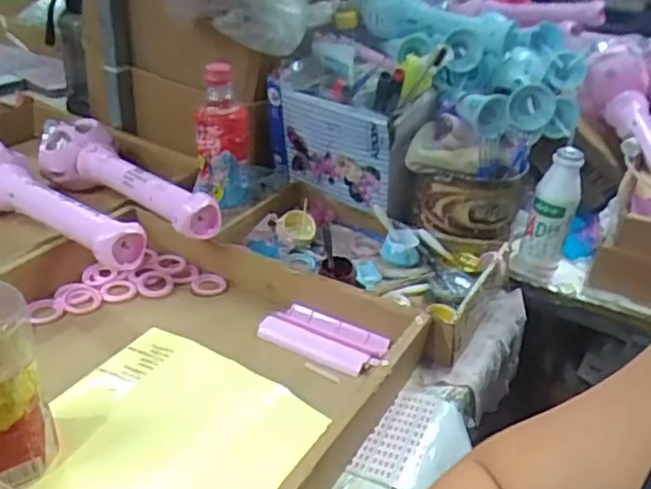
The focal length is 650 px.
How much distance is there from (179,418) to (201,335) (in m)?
0.124

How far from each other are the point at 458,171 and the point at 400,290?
160 millimetres

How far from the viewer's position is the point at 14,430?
0.442 metres

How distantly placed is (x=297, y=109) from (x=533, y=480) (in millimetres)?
581

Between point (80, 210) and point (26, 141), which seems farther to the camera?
point (26, 141)

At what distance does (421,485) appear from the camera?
0.509 metres

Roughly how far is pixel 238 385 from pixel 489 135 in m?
0.414

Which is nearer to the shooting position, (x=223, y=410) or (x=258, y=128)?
(x=223, y=410)

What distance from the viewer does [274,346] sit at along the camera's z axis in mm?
625

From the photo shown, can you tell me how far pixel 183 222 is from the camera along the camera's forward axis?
2.193 feet

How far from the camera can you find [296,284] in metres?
0.677

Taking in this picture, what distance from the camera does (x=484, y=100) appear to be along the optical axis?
760mm

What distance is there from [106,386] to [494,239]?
1.542 feet

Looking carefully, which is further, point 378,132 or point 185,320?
point 378,132

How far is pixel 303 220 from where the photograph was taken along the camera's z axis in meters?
0.803

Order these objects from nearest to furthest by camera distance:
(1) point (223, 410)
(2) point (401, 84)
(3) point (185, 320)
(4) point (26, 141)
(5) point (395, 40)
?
(1) point (223, 410) < (3) point (185, 320) < (2) point (401, 84) < (5) point (395, 40) < (4) point (26, 141)

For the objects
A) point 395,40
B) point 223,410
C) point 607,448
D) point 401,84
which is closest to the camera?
point 607,448

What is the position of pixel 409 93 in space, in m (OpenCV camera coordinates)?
(0.098, -0.176, 0.762)

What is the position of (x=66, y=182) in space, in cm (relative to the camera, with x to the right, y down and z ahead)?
(-33.2, -8.0, 83.3)

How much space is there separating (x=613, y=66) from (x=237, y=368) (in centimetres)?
65.8

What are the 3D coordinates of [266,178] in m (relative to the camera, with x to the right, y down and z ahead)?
(-0.079, -0.088, 0.867)

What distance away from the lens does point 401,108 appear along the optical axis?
0.760 meters

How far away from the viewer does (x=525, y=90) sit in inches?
28.02
